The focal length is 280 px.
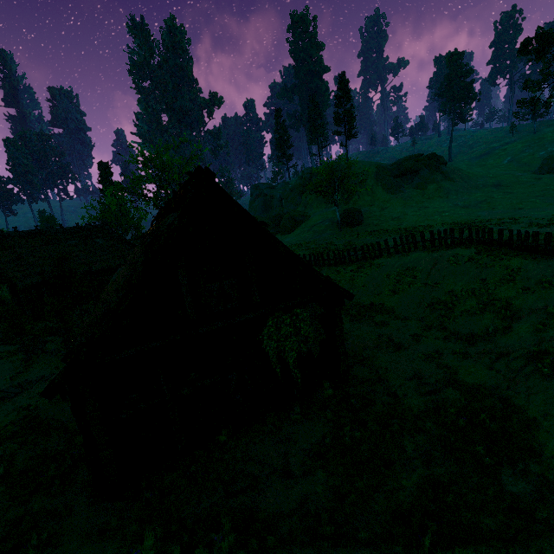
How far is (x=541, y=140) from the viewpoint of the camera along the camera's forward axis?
58.9 m

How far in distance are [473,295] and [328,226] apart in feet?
103

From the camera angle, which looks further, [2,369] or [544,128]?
[544,128]

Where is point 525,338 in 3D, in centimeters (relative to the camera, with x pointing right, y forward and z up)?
(896, 1001, -220)

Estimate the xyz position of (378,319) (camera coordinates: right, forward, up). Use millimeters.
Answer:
(5809, 15820, -2447)

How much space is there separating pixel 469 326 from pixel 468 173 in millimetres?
49363

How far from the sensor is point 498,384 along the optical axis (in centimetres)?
895

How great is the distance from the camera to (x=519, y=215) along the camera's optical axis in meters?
30.8

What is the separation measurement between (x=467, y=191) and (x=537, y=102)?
12.7 metres

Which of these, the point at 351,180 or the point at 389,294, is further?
the point at 351,180

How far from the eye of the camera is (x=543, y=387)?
26.2 ft

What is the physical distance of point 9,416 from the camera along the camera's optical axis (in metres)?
10.9

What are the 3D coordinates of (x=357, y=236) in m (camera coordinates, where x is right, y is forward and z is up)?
(10.45, 35.75, 5.19)

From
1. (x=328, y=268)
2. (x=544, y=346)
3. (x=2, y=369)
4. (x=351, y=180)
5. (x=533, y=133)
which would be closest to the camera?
(x=544, y=346)

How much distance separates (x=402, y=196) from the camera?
46250 mm

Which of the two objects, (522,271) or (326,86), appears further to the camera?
(326,86)

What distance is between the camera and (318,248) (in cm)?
3272

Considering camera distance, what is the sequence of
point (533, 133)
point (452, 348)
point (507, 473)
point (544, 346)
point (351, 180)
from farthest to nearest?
point (533, 133)
point (351, 180)
point (452, 348)
point (544, 346)
point (507, 473)

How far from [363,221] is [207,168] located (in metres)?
37.4

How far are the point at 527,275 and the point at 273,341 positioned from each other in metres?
12.0

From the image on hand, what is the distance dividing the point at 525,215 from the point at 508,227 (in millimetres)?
4959

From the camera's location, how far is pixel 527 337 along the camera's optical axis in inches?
392

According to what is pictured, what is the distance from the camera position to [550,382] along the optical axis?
795 centimetres
